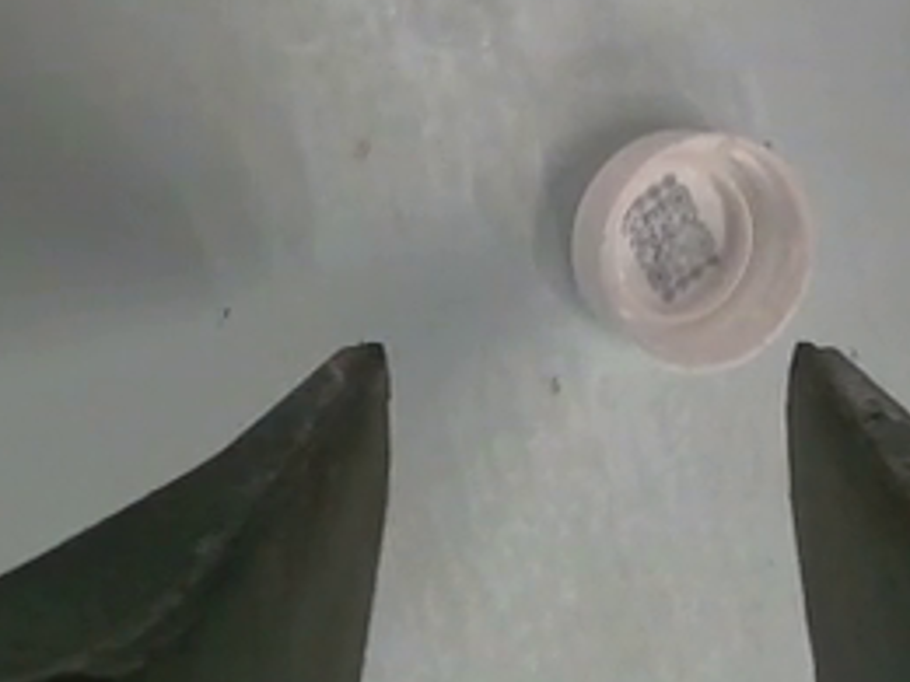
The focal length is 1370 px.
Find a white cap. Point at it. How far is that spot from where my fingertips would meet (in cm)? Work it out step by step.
Where the fingertips would meet: at (586, 383), depth ≈ 14.9 cm
White cap: at (698, 218), depth ≈ 18.0 cm
Ahead = object depth − fingertip depth = 18.0 − 14.9 = 3.1 cm
Right of the fingertips ≈ 1.4 cm
Down from the fingertips ≈ -1.8 cm
Distance = √(ahead² + right² + down²) = √(3.1² + 1.4² + (-1.8)²) = 3.8 cm
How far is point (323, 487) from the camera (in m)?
0.11
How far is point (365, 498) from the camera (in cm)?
13.4
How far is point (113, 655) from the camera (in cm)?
7.2
